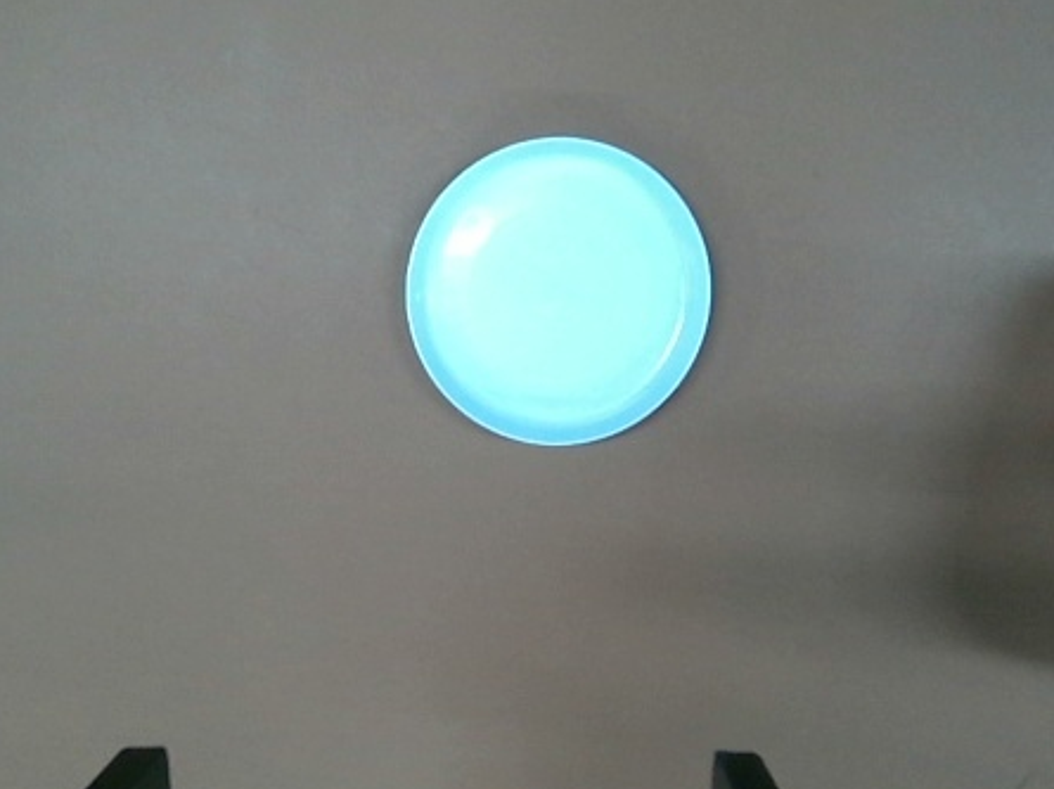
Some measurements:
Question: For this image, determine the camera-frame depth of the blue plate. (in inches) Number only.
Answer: 22.4

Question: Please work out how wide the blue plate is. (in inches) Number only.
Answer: 7.3

